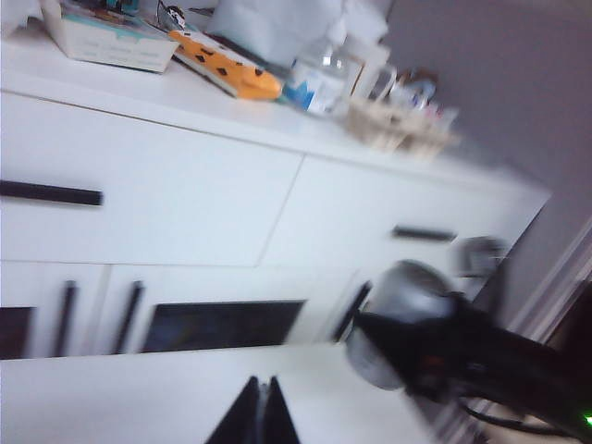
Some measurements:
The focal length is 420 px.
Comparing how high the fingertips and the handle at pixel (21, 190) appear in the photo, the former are lower.
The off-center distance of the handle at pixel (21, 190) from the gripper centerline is 26.9 cm to the left.
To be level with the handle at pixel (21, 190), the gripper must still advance 30.9 cm.
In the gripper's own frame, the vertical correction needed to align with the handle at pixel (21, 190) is 9.2 cm down.
